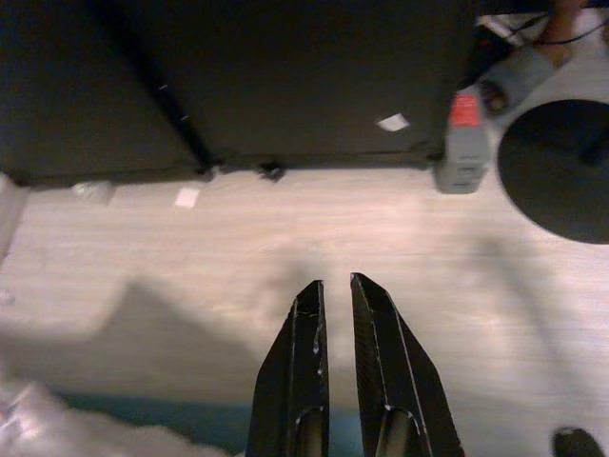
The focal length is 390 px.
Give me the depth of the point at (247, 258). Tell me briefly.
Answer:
Roughly 779 mm from the viewpoint.
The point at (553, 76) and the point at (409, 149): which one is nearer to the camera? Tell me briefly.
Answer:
The point at (409, 149).
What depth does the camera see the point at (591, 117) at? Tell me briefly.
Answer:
It's about 799 mm away.
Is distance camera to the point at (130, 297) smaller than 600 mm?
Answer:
nope
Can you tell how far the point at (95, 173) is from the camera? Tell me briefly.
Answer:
It's roughly 826 mm from the lens.
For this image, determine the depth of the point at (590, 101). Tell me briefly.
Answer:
I'd say 820 mm.
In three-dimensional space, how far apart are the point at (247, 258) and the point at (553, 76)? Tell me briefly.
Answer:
Best guess: 788 mm.
